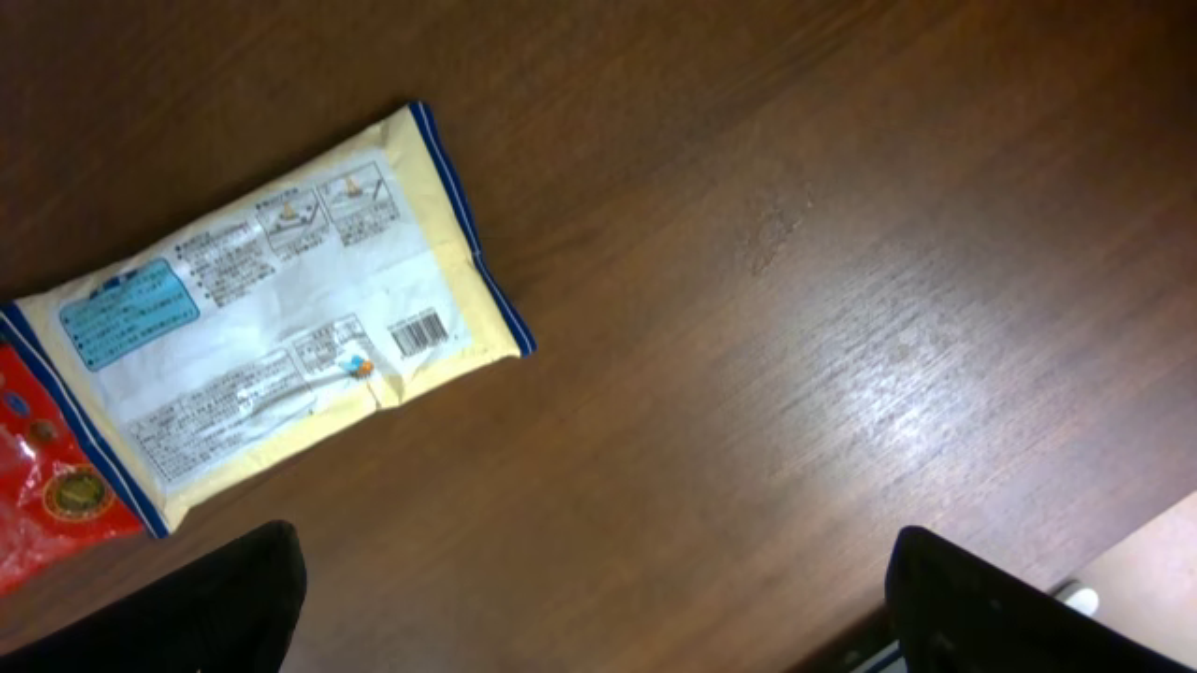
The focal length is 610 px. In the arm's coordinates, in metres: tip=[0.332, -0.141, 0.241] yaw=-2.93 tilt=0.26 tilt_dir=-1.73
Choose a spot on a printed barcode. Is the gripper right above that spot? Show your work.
Printed barcode: pixel (418, 333)
Going straight down, the gripper lands at: (554, 312)
Error right in the image ≈ -0.070 m
Error up in the image ≈ -0.005 m
Image right, in the arm's axes = (cos(yaw), sin(yaw)) = (cos(-2.93), sin(-2.93)) = (-0.978, -0.210)
Image up, in the arm's axes = (-sin(yaw), cos(yaw)) = (0.210, -0.978)
Move = error right × image right + error up × image up = -0.070 × (-0.978, -0.210) + (-0.005) × (0.210, -0.978) = (0.067, 0.020) m
New position = tip + move = (0.332, -0.141) + (0.067, 0.020) = (0.399, -0.121) m
Length of the move = √(0.067² + 0.020²) = 0.070 m
Lined up (within 0.02 m)? 0.070 ≥ 0.02, so no
